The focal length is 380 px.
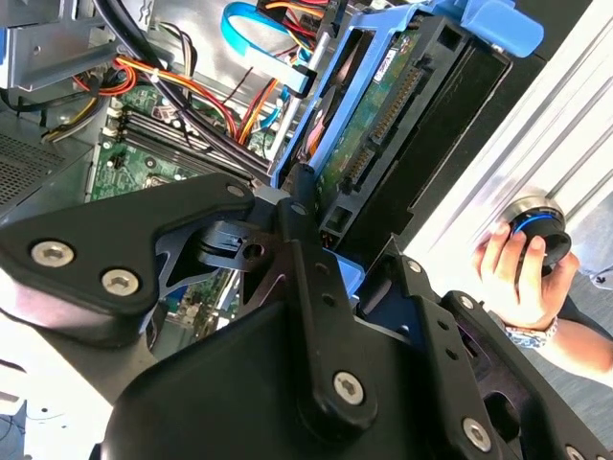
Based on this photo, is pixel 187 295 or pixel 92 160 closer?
pixel 92 160

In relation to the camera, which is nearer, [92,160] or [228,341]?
[228,341]

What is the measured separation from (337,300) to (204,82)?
33.1 cm

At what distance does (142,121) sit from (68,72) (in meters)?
0.104

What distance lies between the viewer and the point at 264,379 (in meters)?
0.067

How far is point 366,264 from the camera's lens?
0.437ft

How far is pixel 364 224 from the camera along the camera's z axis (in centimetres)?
12.8

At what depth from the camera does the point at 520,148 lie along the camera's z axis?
391mm

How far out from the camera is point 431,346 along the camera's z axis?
0.086 m

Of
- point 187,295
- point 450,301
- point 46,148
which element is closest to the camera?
point 450,301

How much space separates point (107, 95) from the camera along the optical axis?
1.041 ft

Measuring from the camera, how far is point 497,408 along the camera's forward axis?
0.322 feet

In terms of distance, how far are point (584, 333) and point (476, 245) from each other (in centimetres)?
32.0

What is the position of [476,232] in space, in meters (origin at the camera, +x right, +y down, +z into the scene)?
(0.203, 0.005, 0.449)

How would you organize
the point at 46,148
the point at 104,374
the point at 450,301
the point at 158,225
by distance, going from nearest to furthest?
the point at 104,374 < the point at 158,225 < the point at 450,301 < the point at 46,148

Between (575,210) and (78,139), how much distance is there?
0.544m

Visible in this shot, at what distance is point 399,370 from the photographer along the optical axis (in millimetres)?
83

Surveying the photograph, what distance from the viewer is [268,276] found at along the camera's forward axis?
0.339 ft

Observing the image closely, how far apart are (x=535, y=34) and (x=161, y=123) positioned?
0.330 meters

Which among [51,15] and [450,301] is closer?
[450,301]

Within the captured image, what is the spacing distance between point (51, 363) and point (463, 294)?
11.2 cm

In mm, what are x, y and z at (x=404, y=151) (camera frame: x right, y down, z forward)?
(30, -23, 115)

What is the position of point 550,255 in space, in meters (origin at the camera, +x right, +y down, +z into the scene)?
(0.260, 0.029, 0.400)
